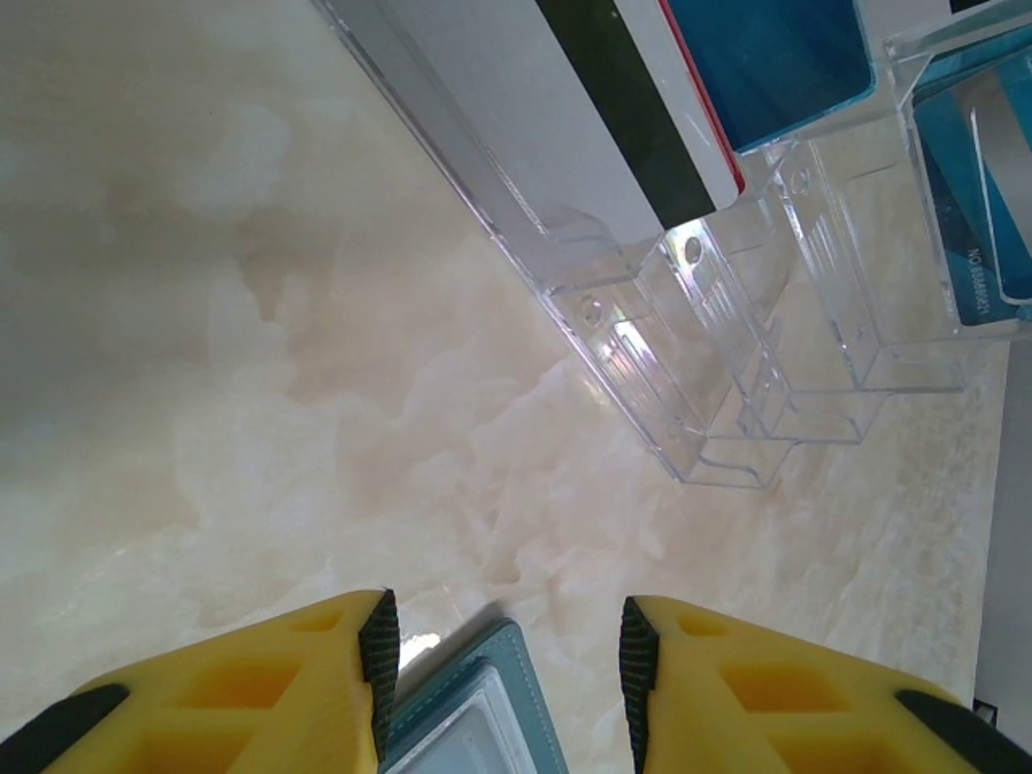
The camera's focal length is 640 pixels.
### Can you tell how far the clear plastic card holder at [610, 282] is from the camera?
Around 19.5 cm.

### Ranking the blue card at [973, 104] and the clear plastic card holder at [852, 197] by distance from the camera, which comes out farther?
I'd go with the clear plastic card holder.

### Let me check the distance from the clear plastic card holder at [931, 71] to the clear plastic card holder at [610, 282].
Somewhere around 9.5 cm.

